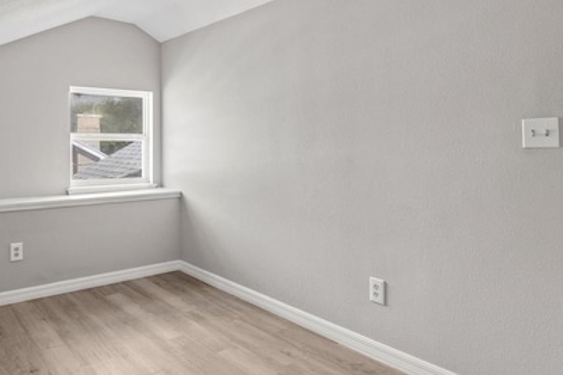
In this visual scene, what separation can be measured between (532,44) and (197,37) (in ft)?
8.06

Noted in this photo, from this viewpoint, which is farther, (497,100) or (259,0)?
(259,0)

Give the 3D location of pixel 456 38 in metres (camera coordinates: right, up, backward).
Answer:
(0.78, 0.68, -2.13)

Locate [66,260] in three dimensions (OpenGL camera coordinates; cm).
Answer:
(-166, -57, -333)

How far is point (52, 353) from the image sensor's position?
2409 mm

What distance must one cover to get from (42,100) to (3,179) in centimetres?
69

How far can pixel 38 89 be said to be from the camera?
3.32 metres

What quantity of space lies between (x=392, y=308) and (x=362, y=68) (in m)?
1.28

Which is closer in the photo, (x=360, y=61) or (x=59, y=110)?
(x=360, y=61)

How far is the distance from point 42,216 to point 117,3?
1.73 metres

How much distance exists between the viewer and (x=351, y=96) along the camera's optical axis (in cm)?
256

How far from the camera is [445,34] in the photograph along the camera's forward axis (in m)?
2.16

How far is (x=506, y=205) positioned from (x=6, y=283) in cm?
313

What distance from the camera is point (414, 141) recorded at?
7.63ft

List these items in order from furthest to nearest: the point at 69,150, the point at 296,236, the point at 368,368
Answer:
1. the point at 69,150
2. the point at 296,236
3. the point at 368,368

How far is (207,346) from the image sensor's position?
2.61 meters

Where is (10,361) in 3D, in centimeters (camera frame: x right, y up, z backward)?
(-144, -93, -228)

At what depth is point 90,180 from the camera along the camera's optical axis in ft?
12.3

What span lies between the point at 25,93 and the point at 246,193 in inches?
75.3

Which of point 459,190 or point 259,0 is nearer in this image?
point 459,190

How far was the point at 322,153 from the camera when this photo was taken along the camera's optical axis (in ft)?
9.00

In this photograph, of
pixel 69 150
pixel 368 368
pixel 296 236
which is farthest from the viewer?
pixel 69 150

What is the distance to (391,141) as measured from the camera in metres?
2.42
